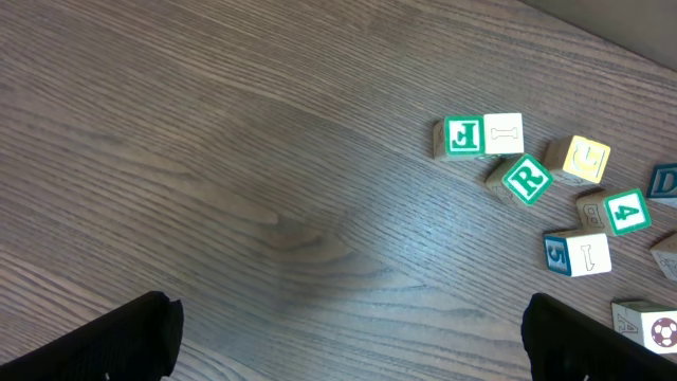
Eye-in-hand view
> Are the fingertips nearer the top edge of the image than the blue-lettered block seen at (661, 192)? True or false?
False.
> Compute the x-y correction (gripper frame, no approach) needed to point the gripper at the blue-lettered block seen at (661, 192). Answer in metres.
Shift 0.261 m to the right and 0.049 m down.
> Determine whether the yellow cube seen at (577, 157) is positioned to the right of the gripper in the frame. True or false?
true
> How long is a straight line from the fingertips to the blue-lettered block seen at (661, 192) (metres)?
0.318 m, roughly.
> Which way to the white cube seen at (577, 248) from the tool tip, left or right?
It's right for the white cube seen at (577, 248).
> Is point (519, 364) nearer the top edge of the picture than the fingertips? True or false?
False.
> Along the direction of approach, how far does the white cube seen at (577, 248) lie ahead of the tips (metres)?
0.140 m.
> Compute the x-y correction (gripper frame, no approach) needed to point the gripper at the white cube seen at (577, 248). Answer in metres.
The in-plane displacement from the gripper axis to the white cube seen at (577, 248) amounts to 0.179 m to the right and 0.078 m down.
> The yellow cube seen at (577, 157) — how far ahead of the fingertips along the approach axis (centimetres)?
17.3 cm or so.
